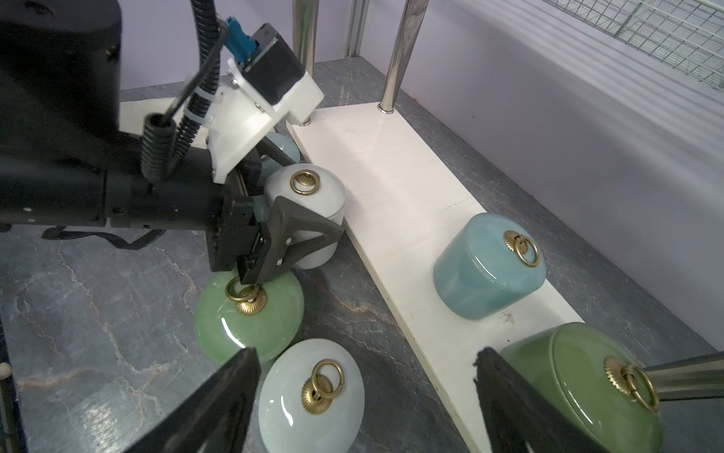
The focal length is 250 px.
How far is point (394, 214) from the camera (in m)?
0.317
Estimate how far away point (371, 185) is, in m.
0.337
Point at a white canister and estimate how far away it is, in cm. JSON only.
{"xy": [305, 183], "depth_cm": 22.2}
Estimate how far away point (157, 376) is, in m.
0.228
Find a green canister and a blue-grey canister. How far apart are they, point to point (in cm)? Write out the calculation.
Green canister: pixel (571, 362), depth ~ 17.5 cm
Blue-grey canister: pixel (488, 271), depth ~ 20.7 cm
Difference across the image ~ 6.8 cm
Depth difference = 20.7 - 17.5 = 3.2 cm
Total distance = sqrt(difference across the image**2 + depth difference**2) = sqrt(6.8**2 + 3.2**2) = 7.5 cm
